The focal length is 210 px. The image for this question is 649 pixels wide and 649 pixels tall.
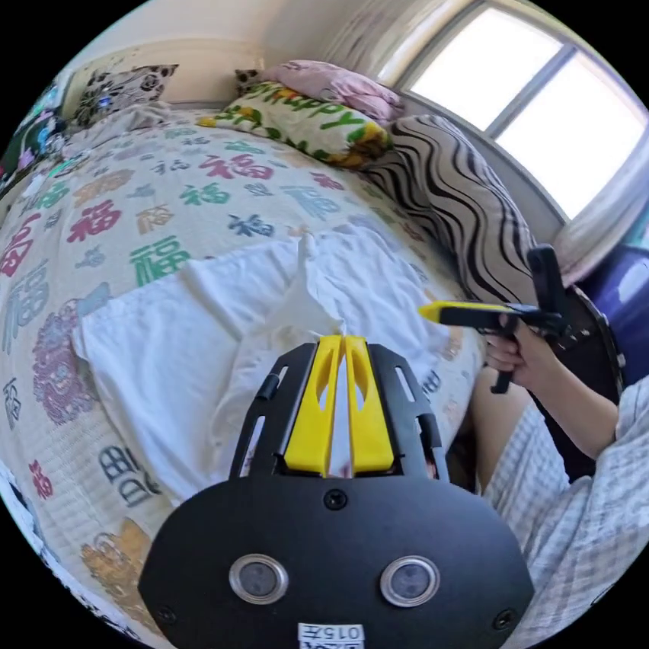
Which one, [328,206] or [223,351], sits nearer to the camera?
[223,351]

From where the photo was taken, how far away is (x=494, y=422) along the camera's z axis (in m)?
0.375

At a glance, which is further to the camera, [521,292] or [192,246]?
[521,292]

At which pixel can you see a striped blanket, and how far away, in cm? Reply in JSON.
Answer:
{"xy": [461, 202], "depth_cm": 57.0}

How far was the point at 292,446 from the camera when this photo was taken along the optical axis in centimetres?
6.5

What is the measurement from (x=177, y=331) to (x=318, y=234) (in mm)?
349

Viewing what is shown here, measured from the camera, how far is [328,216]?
52.8cm

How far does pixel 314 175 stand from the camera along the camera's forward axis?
0.676m

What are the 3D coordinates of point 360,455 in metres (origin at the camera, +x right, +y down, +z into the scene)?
(0.011, 0.042, 0.060)

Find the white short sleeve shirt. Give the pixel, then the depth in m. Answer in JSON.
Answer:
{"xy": [178, 339], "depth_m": 0.235}

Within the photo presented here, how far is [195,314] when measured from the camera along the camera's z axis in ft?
0.850

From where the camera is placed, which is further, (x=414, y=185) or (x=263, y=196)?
(x=414, y=185)

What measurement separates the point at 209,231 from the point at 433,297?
1.817 ft

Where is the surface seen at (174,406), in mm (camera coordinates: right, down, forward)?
(-169, 89, 197)

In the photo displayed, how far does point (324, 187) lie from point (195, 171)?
1.345ft

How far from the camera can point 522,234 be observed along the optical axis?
0.497 m

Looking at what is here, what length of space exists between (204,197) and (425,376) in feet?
1.946

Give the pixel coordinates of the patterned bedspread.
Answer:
(125, 218)

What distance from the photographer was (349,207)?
0.620 metres

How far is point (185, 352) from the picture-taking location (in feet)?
0.758
